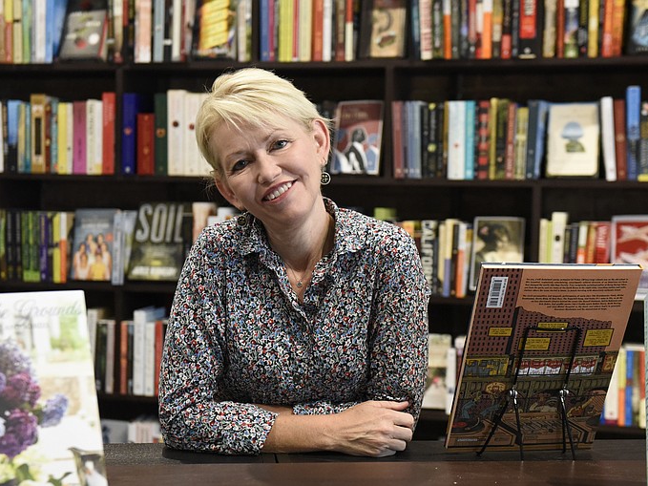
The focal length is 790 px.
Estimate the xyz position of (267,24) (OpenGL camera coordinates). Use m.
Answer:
(-0.20, 0.78, -2.83)

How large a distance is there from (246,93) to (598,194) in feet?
6.07

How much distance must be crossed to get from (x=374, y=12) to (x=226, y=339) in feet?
5.34

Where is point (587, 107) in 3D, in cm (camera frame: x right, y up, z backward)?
(90, 46, -269)

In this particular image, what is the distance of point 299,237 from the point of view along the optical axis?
1568 mm

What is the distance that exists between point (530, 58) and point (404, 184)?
0.60 m

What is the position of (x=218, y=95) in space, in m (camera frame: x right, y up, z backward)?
(-0.20, 0.28, -1.48)

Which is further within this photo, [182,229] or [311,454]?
[182,229]

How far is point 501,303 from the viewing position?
46.2 inches

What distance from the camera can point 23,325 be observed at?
39.4 inches

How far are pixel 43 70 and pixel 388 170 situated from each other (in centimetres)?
138

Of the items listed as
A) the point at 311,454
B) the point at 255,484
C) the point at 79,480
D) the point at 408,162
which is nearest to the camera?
the point at 79,480

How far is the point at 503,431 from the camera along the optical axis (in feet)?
4.19

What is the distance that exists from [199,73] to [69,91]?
58 cm

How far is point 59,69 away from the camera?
3.01 metres

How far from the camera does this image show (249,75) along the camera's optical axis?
4.89ft

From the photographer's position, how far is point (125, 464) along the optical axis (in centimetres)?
126

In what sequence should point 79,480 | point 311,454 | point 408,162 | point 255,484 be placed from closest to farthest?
point 79,480 < point 255,484 < point 311,454 < point 408,162

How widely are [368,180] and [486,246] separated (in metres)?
0.47

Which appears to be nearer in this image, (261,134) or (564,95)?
(261,134)

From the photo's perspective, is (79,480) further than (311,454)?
No

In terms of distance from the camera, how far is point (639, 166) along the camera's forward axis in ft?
8.61

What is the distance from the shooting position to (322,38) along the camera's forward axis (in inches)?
110
